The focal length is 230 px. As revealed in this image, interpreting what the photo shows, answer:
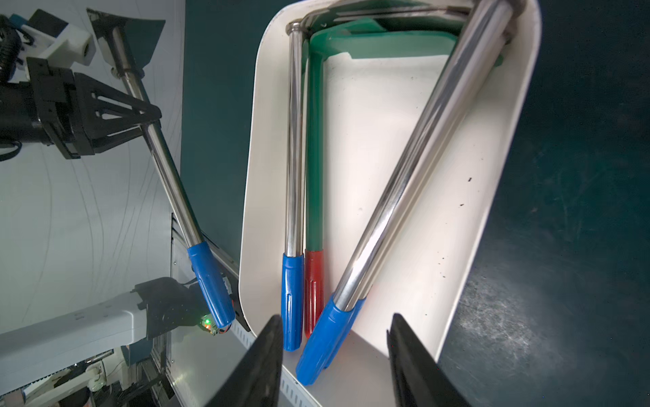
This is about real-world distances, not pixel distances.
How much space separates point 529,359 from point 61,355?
0.515 meters

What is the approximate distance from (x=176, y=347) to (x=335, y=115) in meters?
0.823

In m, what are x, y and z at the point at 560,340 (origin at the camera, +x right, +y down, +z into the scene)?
(0.186, 0.104, 0.182)

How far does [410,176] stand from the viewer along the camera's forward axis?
0.563ft

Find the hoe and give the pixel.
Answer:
(169, 176)

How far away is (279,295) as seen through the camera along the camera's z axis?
1.188 ft

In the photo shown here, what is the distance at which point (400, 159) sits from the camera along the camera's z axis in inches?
6.85

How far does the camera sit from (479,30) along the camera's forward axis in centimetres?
13.8

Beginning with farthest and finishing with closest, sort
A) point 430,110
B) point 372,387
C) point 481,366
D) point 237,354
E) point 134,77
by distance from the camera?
point 237,354 → point 134,77 → point 372,387 → point 481,366 → point 430,110

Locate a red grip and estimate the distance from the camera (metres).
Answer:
[314, 285], 0.293 metres

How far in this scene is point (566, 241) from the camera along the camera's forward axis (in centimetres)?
17.6

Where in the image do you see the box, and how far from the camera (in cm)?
[478, 170], 20.4 cm

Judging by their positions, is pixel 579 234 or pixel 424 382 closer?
pixel 424 382

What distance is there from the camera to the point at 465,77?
0.481ft

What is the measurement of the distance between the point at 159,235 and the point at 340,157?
59.1 centimetres

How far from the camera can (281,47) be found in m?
0.255

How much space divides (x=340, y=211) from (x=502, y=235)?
0.548ft

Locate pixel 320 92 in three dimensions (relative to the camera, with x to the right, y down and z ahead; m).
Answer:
(-0.009, -0.120, 0.272)

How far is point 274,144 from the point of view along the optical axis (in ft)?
0.970

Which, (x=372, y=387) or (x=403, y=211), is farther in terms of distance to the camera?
(x=372, y=387)
